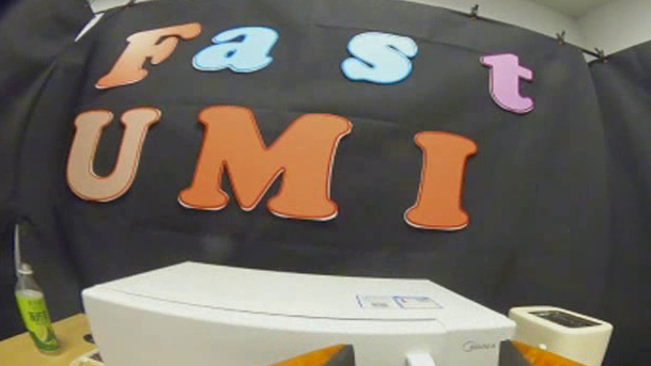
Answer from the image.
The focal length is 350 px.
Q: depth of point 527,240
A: It's roughly 30.5in from the lens.
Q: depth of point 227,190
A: It's roughly 31.4in from the lens.
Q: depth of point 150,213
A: It's roughly 30.7in from the lens.
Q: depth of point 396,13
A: It's roughly 36.0in from the lens.
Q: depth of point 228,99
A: It's roughly 33.4in from the lens.
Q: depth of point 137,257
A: It's roughly 29.9in from the lens.
